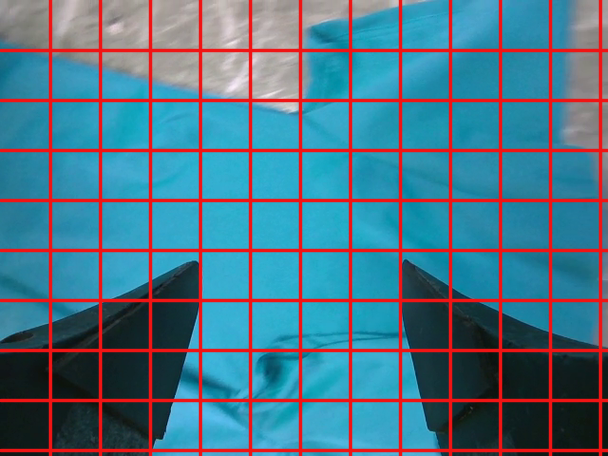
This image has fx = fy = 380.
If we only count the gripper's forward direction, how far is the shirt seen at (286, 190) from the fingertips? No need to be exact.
103 mm
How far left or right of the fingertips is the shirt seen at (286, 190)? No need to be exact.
13 mm to the left
